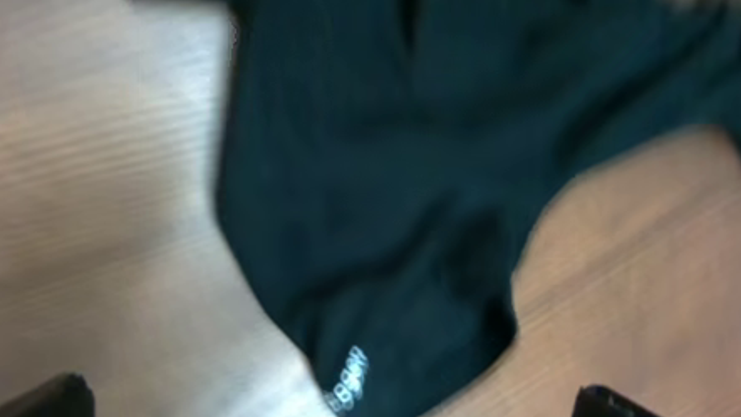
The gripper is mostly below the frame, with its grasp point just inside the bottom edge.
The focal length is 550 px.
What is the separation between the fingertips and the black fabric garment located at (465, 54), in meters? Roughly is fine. 0.26 m.
